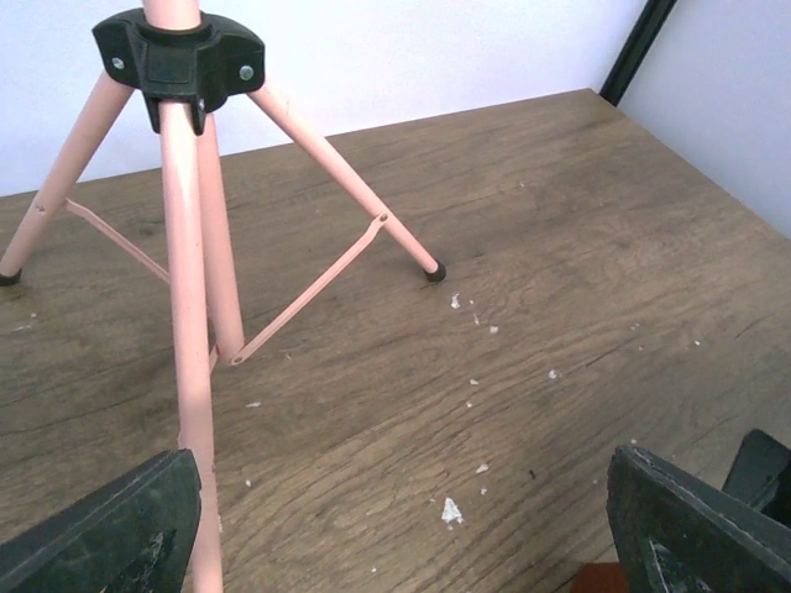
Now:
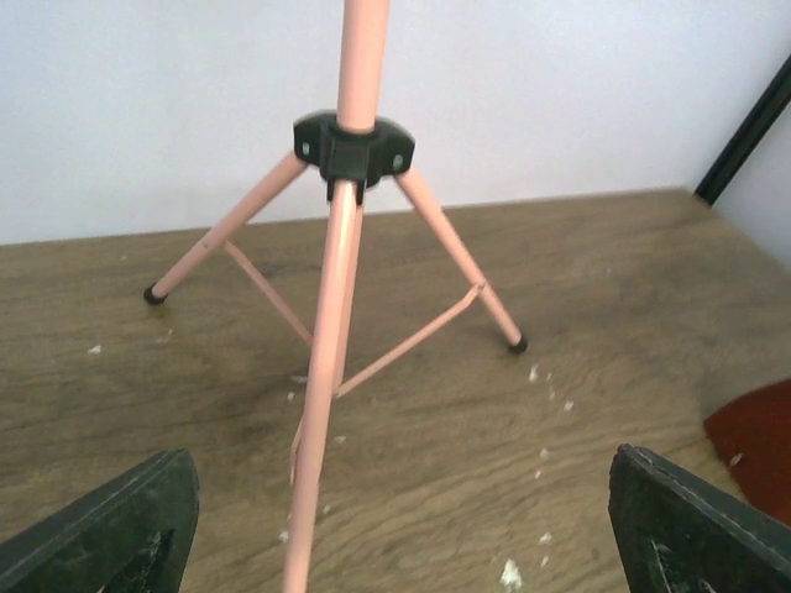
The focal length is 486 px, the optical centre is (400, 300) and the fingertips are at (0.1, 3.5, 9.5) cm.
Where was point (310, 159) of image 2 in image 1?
[130, 81]
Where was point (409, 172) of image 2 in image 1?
[266, 88]
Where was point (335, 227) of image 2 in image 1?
[170, 165]
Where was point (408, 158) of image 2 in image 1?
[260, 69]
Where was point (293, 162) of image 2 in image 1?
[110, 86]
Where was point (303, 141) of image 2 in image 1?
[112, 55]
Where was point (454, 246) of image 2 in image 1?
[341, 173]
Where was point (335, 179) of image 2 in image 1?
[157, 100]
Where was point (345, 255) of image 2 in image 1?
[192, 197]
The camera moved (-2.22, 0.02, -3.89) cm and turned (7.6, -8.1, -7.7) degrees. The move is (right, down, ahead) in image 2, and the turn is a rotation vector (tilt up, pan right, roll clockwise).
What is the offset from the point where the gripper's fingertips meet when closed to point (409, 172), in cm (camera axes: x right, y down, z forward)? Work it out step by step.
In image 1: (266, 88)
Lens distortion: small
With the camera's turn undone = (266, 88) rotated by (-7.6, 8.1, 7.7) degrees = (365, 155)
Parallax in x = 365 - 409 = -44 px
Pixels from centre = 365 - 400 = -35 px
Depth = (focal length · move right - pixels from centre · move ahead) / parallax = (486 · (-2.22) - (-35) · (-3.89)) / (-44) = (-1078.92 - 136.15) / (-44) = -1215.07 / (-44) = 27.6 cm
Right of the camera = (x - centre x) · depth / focal length = (409 - 400) · 27.6 / 486 = 0.5 cm
Down from the camera = (y - centre y) · depth / focal length = (172 - 300) · 27.6 / 486 = -7.3 cm
From the fingertips = (right, down, depth) - fingertips = (0.5, -7.3, 27.6) - (0.1, 3.5, 9.5) = (0.4, -10.8, 18.1) cm
Between the fingers? no
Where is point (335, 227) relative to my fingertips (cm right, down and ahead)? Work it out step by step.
In image 1: (170, 165)
Lens distortion: small
With the camera's turn undone = (170, 165) rotated by (-7.6, 8.1, 7.7) degrees = (269, 215)
Parallax in x = 269 - 335 = -66 px
Pixels from centre = 269 - 400 = -131 px
Depth = (focal length · move right - pixels from centre · move ahead) / parallax = (486 · (-2.22) - (-131) · (-3.89)) / (-66) = (-1078.92 - 509.59) / (-66) = -1588.51 / (-66) = 24.1 cm
Right of the camera = (x - centre x) · depth / focal length = (335 - 400) · 24.1 / 486 = -3.2 cm
Down from the camera = (y - centre y) · depth / focal length = (227 - 300) · 24.1 / 486 = -3.6 cm
From the fingertips = (right, down, depth) - fingertips = (-3.2, -3.6, 24.1) - (0.1, 3.5, 9.5) = (-3.3, -7.1, 14.6) cm
Between the fingers? no
